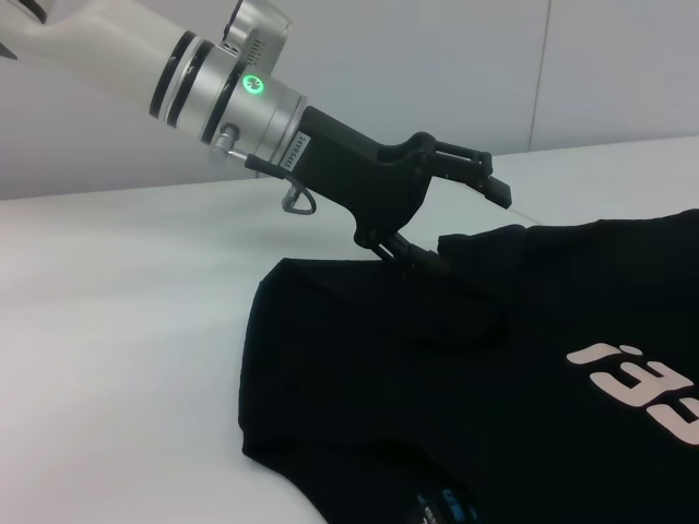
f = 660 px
The actual distance between the spot at pixel x=418, y=214 and the spot at pixel x=67, y=171 is close to 0.37 m.
The spot at pixel x=80, y=49 is at a depth of 0.39 m.
The depth of the spot at pixel x=418, y=214 is 0.65 m.
